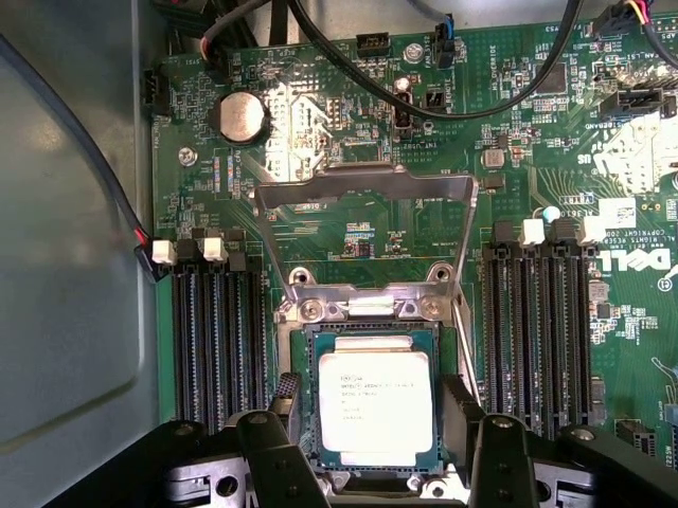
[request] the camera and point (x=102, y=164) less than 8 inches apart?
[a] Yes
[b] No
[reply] a
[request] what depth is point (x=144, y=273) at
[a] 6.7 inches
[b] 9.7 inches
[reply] a
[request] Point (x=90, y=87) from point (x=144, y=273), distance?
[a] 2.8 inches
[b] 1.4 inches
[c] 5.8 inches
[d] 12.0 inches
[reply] a
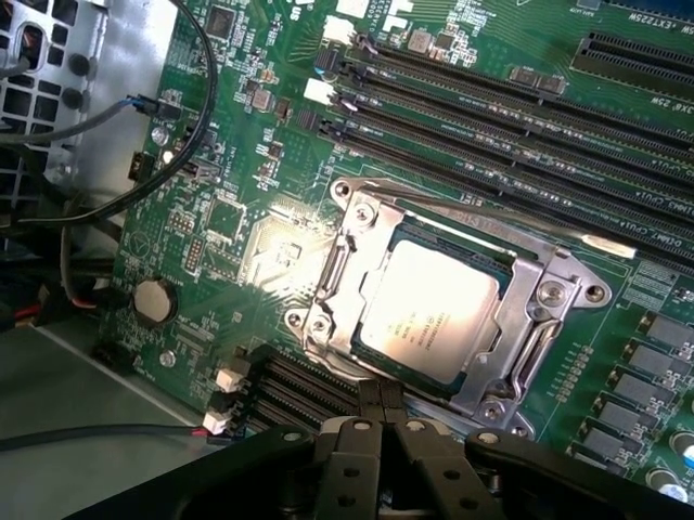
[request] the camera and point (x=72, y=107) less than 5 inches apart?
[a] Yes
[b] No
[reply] b
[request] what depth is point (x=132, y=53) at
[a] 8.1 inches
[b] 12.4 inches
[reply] a
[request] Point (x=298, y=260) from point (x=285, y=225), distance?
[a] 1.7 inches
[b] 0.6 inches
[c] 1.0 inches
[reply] b
